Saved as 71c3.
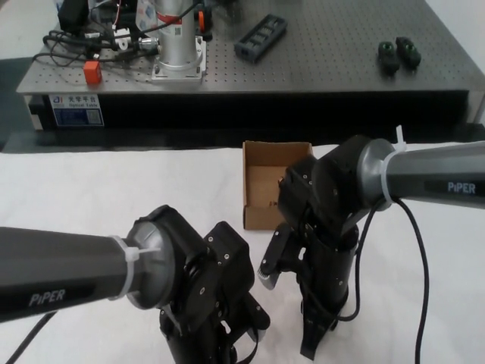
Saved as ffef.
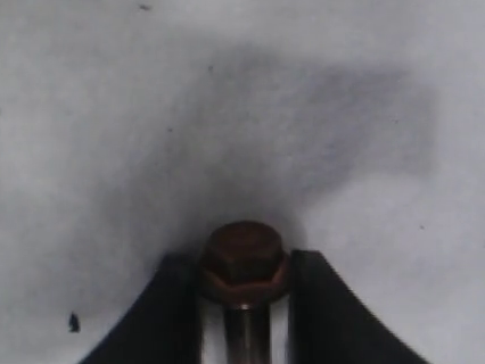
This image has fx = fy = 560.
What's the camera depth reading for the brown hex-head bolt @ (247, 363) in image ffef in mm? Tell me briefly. It's about 114 millimeters away.
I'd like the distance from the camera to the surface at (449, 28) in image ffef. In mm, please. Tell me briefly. Close to 114 millimeters.
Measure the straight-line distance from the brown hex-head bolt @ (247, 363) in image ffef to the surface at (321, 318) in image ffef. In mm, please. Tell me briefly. Best guess: 31 millimeters.
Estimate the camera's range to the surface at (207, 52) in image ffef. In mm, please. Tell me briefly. 103 millimeters, roughly.
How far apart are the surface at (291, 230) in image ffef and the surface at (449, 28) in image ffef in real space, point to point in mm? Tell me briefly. Around 53 millimeters.
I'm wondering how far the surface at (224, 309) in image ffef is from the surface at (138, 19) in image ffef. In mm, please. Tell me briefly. Roughly 57 millimeters in a straight line.
